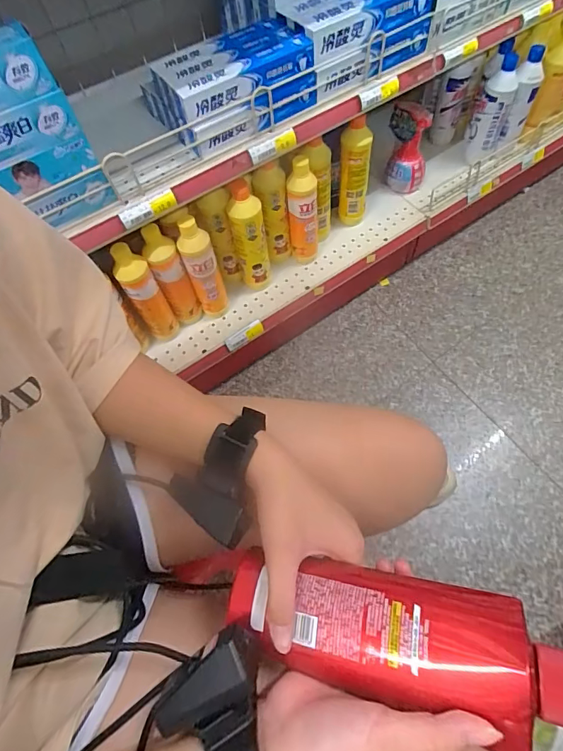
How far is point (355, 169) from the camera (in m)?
0.822
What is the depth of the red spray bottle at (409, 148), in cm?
92.6
